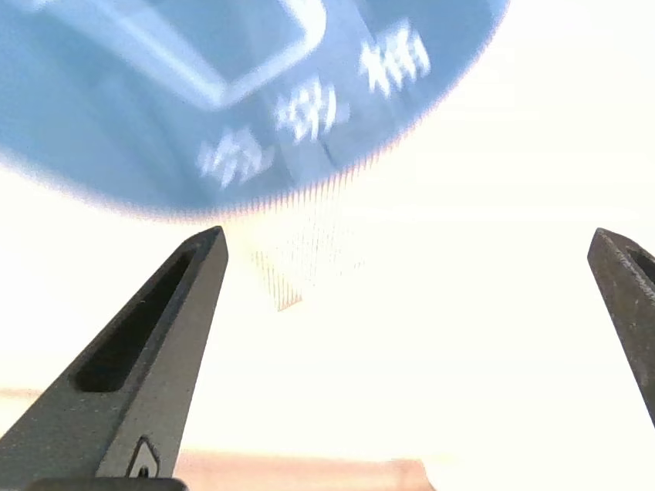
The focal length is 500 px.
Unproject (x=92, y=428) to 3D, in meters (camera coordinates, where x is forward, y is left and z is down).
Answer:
(0.072, 0.033, 0.026)

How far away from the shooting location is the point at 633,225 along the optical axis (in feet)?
0.660

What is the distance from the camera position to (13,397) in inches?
7.51

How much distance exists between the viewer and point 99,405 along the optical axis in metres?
0.076

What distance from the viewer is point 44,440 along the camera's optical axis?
7.0cm

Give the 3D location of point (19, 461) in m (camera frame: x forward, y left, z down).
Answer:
(0.068, 0.040, 0.028)

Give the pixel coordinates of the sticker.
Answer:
[143,95]

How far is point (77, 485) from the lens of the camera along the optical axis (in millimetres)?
63

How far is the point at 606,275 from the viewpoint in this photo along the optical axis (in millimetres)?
114

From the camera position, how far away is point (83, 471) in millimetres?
65

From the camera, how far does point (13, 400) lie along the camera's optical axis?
0.190 m
